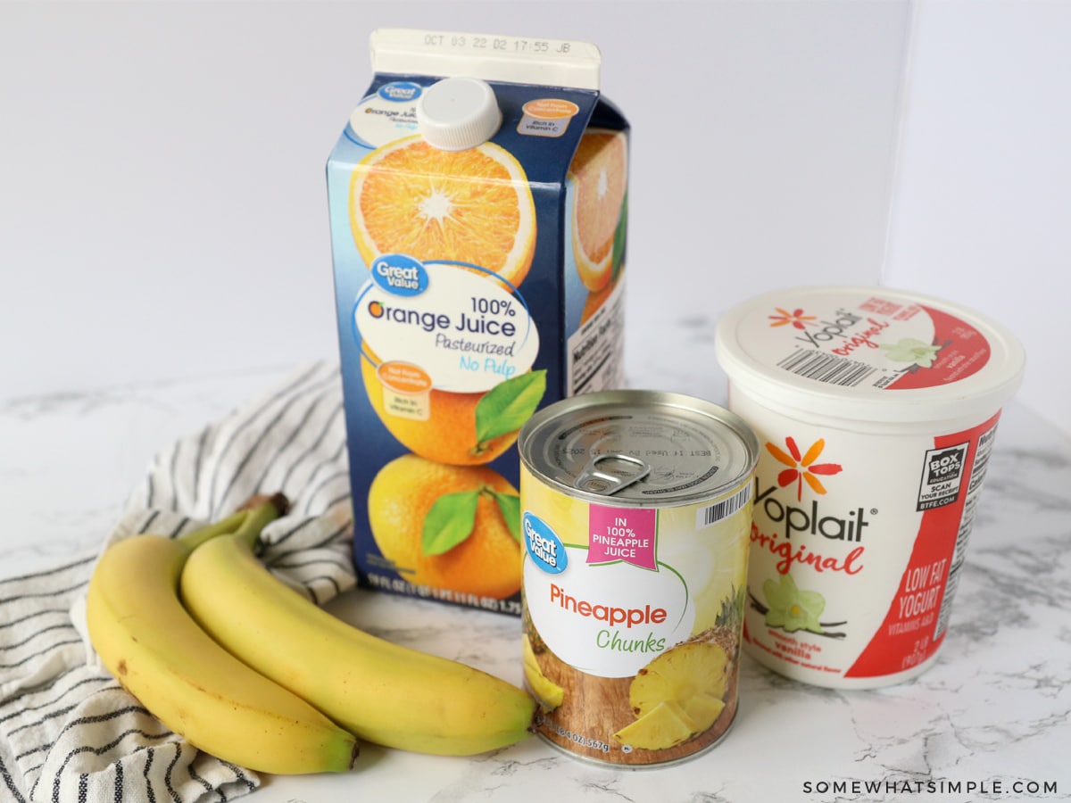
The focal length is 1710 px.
Input: How long is the orange juice carton located at x=468, y=290 physically, in centimetres? Round it. Digits only.
Output: 23
Input: Compared to 8 centimetres, is the banana located at x=348, y=662 wider? Answer yes or no.
Output: no
Input: Roughly how long would you say the yogurt lid located at x=867, y=354 is, in centimetres? Round it. Digits only.
Output: 12
Input: Give me the range from the camera to the white plastic cap located at x=459, y=113. Give it in centimetres. Round it. Digits only.
Output: 67
Input: The yogurt tub located at x=860, y=470 length, in centimetres? Round it. Digits only.
Output: 15
Input: Give your best guess for how wide the white plastic cap located at x=459, y=113 is. Give it in centimetres. Round it. Digits only.
Output: 3
